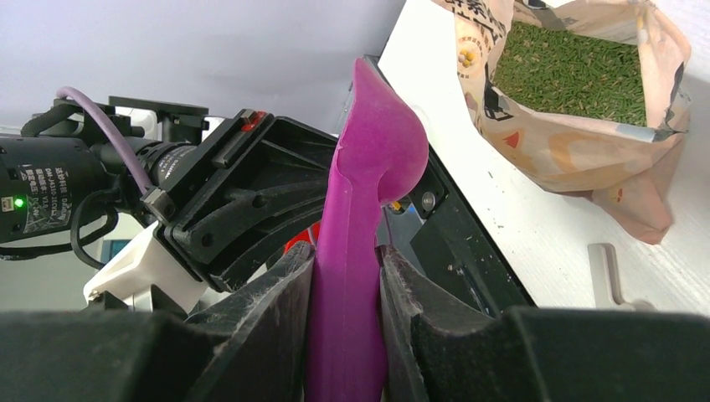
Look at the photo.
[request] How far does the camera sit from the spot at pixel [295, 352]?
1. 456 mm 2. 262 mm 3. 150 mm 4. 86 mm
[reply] 4
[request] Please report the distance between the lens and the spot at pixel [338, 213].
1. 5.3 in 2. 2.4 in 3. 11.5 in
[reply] 1
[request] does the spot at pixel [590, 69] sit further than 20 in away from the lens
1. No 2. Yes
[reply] 1
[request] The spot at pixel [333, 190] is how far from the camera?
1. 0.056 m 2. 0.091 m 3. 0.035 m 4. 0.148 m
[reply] 4
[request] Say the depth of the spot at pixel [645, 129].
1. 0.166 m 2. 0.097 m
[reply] 1
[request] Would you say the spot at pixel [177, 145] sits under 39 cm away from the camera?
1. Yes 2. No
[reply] 1
